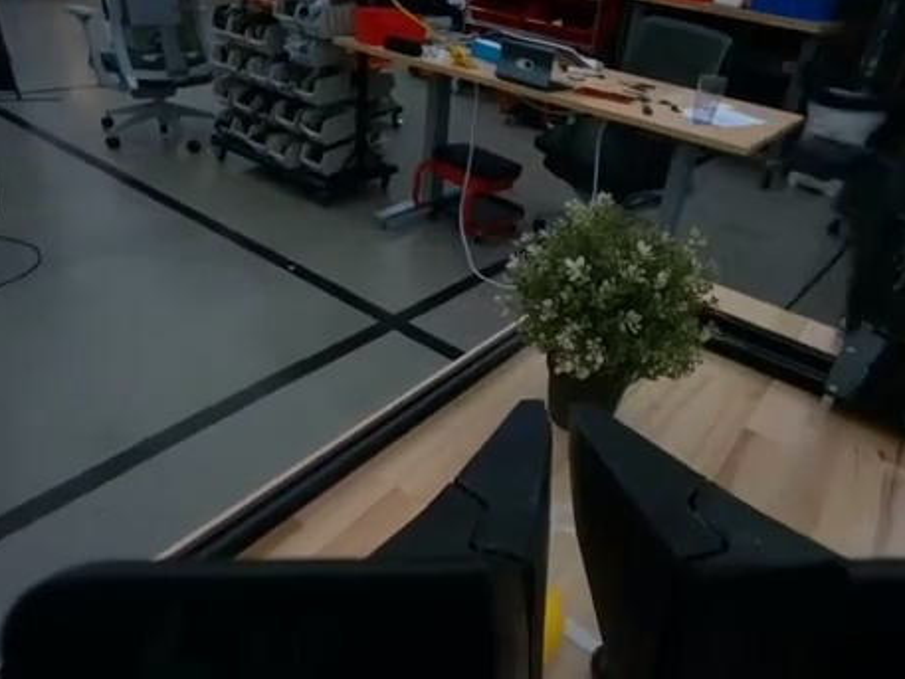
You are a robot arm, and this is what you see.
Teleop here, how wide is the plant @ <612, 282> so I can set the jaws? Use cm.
It measures about 16.5 centimetres.

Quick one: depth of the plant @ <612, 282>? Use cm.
Roughly 51.7 centimetres.

